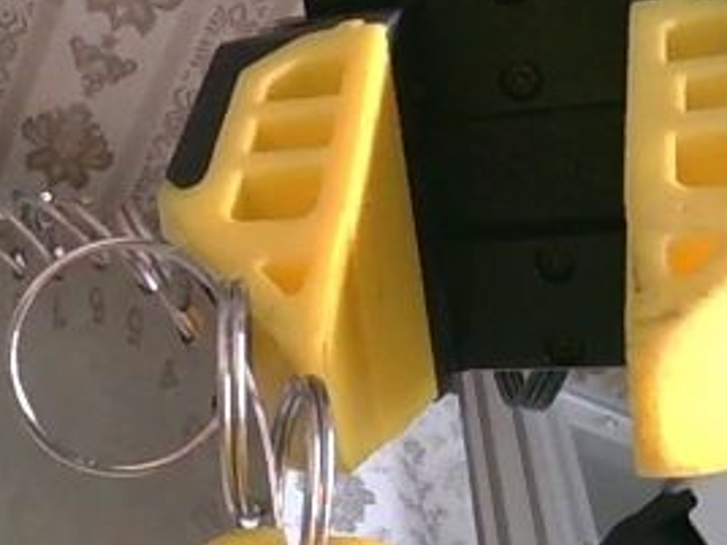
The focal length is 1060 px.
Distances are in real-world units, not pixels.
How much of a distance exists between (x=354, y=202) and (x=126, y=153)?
654mm

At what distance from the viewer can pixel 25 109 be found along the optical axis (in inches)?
28.59

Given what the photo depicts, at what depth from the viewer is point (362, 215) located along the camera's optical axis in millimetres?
123

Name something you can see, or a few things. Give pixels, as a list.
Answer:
- keyring (305, 459)

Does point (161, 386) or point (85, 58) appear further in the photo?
point (85, 58)

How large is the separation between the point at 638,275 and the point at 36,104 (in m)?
0.686

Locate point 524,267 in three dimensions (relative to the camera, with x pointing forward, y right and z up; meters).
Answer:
(0.174, 0.026, 0.001)

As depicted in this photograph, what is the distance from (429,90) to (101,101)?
59.7 centimetres

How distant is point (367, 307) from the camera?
0.125m

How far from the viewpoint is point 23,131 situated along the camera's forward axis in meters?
0.736

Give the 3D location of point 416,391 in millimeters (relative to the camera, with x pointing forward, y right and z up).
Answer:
(156, 7, -17)

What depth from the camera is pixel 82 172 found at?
0.756 m

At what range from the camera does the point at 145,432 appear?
13.0 centimetres

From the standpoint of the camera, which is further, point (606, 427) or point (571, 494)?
point (606, 427)

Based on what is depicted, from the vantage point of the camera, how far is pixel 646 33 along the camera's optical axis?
130mm

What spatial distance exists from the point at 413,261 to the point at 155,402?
4.7cm

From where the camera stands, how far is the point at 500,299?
17.6cm

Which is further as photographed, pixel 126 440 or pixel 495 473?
pixel 495 473
